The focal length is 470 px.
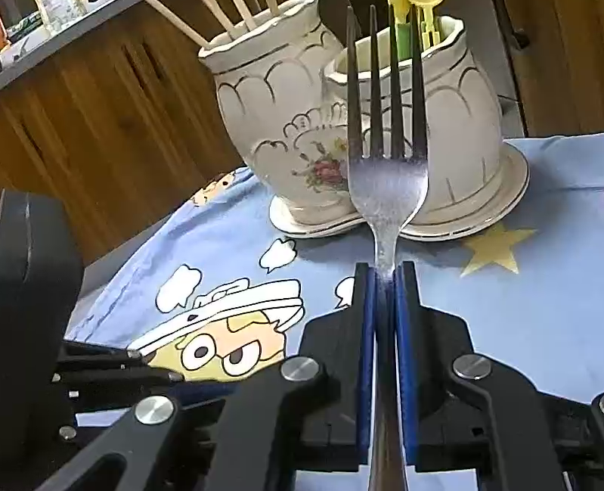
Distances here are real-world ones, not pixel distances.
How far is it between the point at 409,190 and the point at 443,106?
0.102 metres

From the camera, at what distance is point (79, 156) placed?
134.2cm

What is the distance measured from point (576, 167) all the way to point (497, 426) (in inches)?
9.88

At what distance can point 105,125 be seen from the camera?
1328mm

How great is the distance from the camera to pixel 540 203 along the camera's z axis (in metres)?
0.252

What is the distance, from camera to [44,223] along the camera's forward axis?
5.28 inches

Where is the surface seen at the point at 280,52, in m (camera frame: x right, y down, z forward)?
(-0.014, -0.106, 0.243)

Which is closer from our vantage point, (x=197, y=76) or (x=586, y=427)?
(x=586, y=427)

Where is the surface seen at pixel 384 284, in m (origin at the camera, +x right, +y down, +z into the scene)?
(0.021, 0.010, 0.120)

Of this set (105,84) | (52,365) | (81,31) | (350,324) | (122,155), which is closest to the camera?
(350,324)

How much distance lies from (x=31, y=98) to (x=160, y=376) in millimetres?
1338

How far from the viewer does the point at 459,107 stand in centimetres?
21.1

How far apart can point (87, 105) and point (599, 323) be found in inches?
56.43

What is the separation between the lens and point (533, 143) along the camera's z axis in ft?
0.965

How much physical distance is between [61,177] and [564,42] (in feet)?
4.667

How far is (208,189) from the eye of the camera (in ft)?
1.545

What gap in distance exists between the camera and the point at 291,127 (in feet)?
0.847

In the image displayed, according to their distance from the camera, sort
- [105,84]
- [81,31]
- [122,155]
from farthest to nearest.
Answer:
[122,155] > [105,84] > [81,31]

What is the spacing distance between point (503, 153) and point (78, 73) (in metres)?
1.340

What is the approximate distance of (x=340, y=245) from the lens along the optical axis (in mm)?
320

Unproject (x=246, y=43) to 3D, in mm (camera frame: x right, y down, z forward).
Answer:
(-33, -108, 236)

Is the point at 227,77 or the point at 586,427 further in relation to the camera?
the point at 227,77

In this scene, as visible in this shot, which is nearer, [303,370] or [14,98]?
[303,370]
